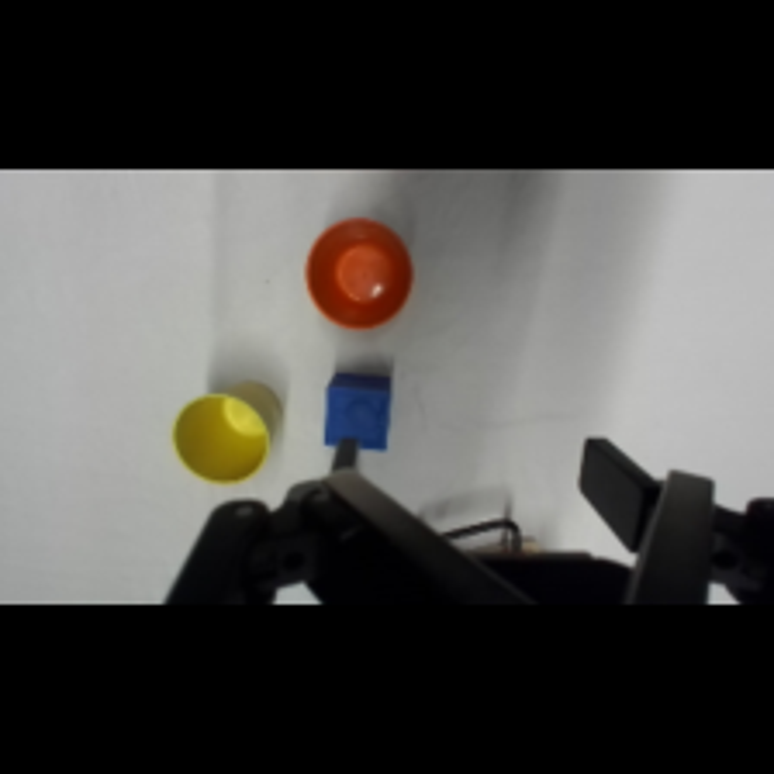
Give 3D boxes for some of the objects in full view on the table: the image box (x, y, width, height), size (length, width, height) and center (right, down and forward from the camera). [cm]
blue block: [325, 373, 65, 80]; [6.4, 5.7, 4.9]; [-2.7, 2.0, 40.1] cm
orange bowl: [308, 218, 107, 110]; [8.3, 8.2, 5.9]; [-2.1, -9.8, 36.6] cm
yellow cup: [173, 384, 110, 100]; [8.5, 7.8, 8.1]; [-14.1, 3.5, 38.7] cm

